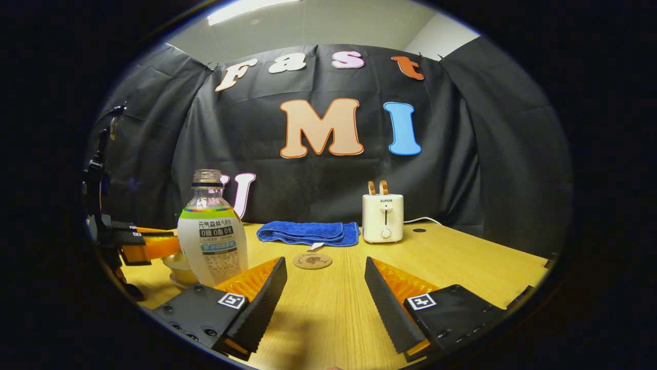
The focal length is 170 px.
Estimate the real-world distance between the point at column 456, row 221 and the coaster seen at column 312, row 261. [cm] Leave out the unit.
75.8
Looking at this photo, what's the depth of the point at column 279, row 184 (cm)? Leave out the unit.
71.1
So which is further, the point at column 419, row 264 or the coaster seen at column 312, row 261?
coaster seen at column 312, row 261
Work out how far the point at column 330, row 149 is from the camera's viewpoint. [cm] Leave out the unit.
69.4
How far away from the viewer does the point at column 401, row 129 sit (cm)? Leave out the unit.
65.7
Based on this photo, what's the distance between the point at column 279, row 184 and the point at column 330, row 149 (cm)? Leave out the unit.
28.6
